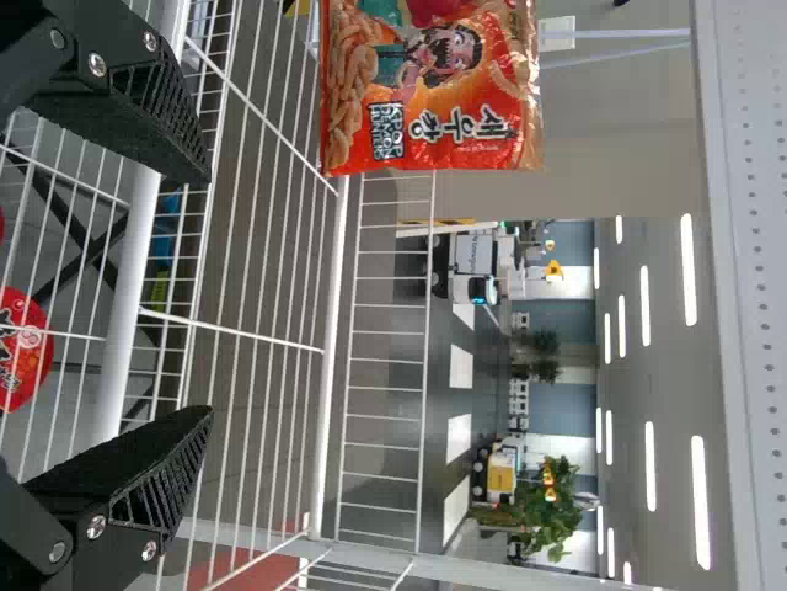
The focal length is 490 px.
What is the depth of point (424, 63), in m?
0.425
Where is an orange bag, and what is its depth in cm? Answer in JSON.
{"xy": [431, 86], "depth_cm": 43.5}
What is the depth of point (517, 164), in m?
0.452
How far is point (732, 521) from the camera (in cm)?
36.3
